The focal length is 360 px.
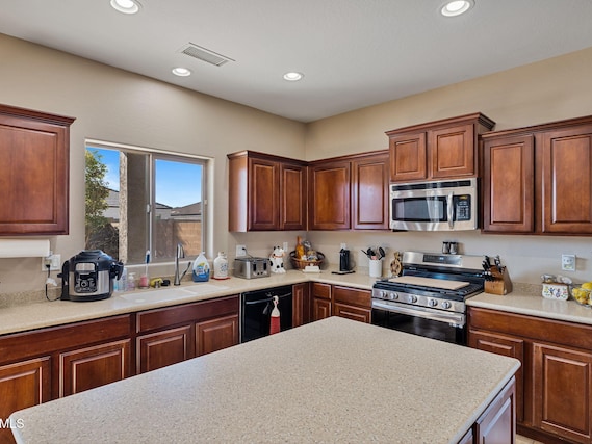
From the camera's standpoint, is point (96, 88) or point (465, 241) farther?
point (465, 241)

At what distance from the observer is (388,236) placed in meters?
3.90

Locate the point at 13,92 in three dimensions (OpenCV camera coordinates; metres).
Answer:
(-1.98, -0.91, 2.44)

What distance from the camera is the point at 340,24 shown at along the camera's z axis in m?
2.39

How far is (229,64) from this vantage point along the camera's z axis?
2965mm

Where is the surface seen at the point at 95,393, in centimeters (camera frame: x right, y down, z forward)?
(-66, 57, 117)

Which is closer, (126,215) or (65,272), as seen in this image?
(65,272)

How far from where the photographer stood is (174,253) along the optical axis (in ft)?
11.4

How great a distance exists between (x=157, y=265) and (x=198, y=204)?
0.77m

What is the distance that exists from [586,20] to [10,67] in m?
3.84

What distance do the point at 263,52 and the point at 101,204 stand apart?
1.82m

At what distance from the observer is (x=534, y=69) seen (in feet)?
9.88

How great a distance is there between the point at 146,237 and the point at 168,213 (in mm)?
314

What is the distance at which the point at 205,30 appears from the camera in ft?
7.97

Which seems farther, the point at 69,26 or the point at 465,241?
the point at 465,241

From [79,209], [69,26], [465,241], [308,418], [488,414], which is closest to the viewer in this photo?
[308,418]

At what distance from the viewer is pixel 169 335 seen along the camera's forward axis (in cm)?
262

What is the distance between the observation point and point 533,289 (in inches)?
117

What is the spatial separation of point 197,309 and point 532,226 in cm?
259

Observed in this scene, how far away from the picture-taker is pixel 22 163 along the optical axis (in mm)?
2214

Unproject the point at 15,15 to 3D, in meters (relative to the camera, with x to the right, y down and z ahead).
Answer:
(-1.75, -1.29, 2.18)

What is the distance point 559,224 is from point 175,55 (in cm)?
309

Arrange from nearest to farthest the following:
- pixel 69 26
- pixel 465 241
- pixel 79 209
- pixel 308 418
pixel 308 418 → pixel 69 26 → pixel 79 209 → pixel 465 241
